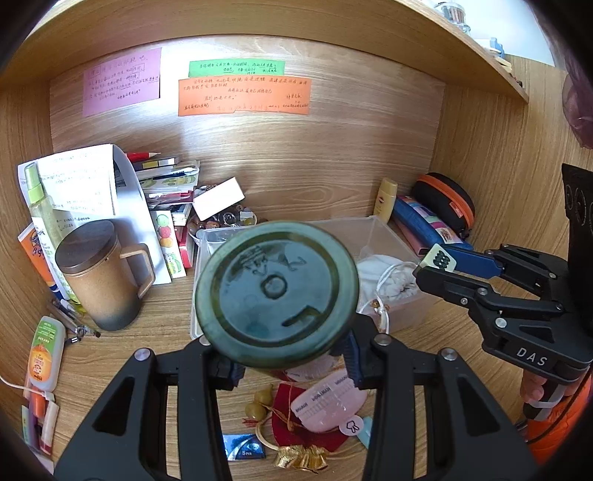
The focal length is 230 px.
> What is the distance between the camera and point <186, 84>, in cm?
24.9 cm
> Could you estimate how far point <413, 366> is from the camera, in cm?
6.6 cm
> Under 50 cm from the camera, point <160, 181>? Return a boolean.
true
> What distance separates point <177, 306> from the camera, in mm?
258 mm
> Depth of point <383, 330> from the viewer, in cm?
17.5 cm
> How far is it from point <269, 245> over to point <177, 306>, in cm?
24.5 cm
